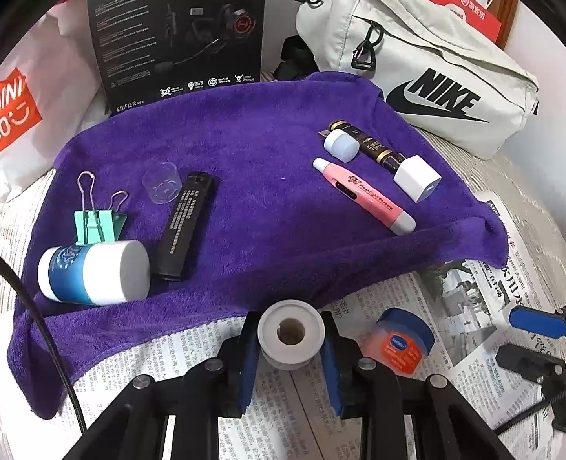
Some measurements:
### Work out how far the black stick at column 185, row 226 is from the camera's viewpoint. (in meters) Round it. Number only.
0.14

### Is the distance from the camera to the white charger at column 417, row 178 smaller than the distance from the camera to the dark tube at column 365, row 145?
yes

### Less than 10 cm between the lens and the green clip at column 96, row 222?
no

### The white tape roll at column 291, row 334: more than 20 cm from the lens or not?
no

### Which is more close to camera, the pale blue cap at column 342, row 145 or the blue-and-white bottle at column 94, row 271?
blue-and-white bottle

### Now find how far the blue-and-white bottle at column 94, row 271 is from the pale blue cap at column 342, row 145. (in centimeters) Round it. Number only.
19

